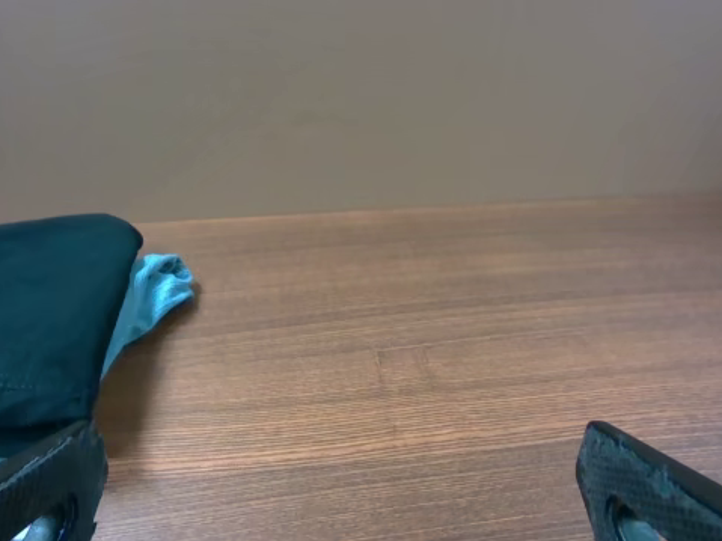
| the spot at column 315, row 294 → the spot at column 119, row 481 length (m) | 0.225 |
| farther from viewpoint the spot at column 180, row 130 vs the spot at column 463, row 520 | spot at column 180, row 130 |
| the spot at column 315, row 294 range from camera (m) | 0.454 |
| the spot at column 119, row 481 range from camera (m) | 0.278 |
